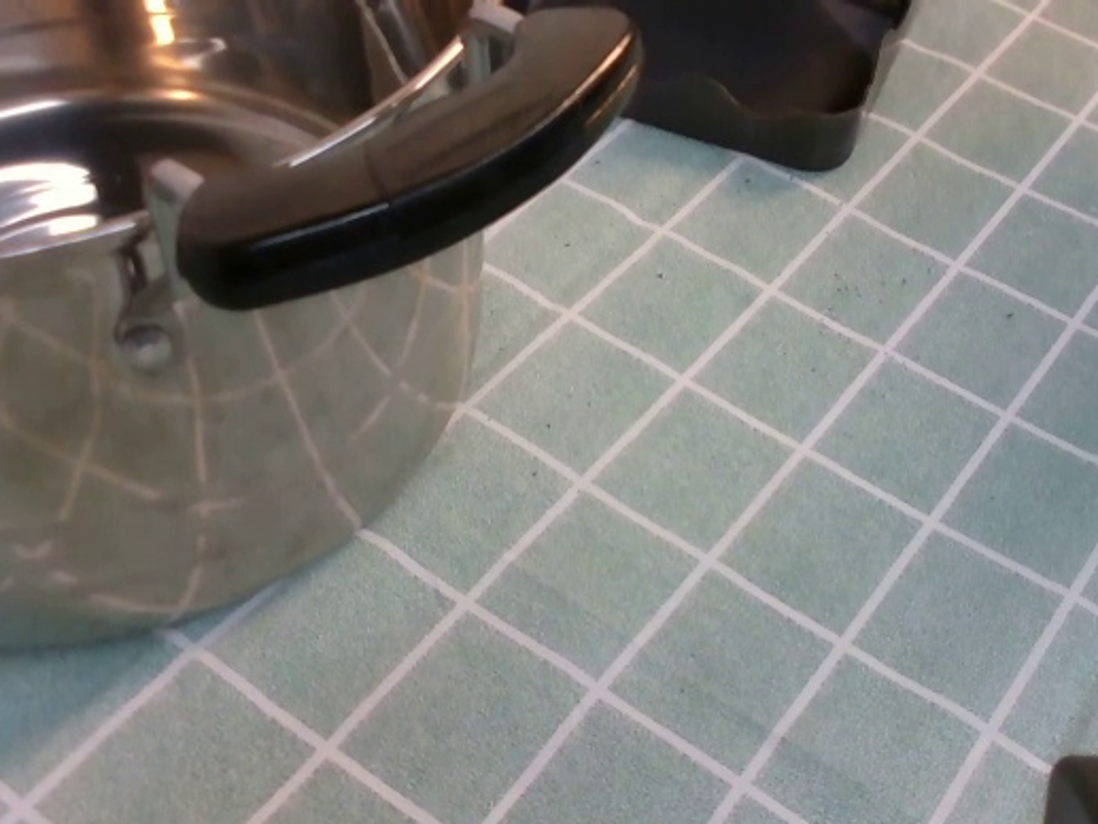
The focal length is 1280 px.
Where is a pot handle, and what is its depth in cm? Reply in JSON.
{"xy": [270, 234], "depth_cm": 16.3}
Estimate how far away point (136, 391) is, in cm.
23.3
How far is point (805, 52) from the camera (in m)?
0.480
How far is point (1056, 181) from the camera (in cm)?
45.8
